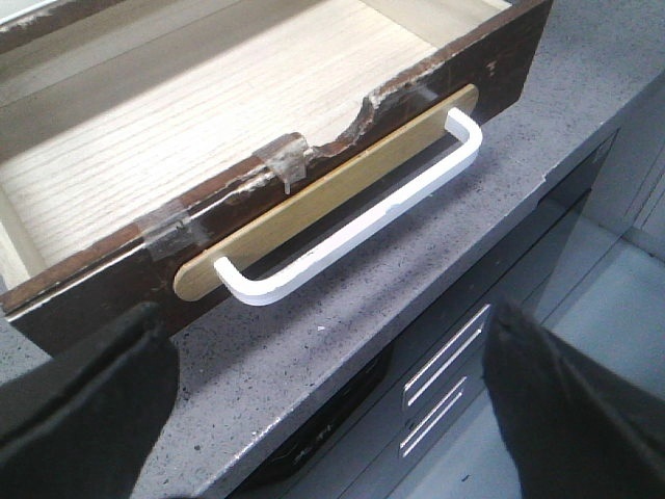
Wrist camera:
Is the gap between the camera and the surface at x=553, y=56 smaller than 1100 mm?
yes

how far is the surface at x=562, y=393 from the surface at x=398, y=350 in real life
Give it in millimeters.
431 mm

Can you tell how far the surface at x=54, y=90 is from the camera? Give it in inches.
14.4 in

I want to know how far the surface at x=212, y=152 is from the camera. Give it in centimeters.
32.5 cm

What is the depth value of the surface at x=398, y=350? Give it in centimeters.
50.0 cm

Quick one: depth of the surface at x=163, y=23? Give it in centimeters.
39.5 cm

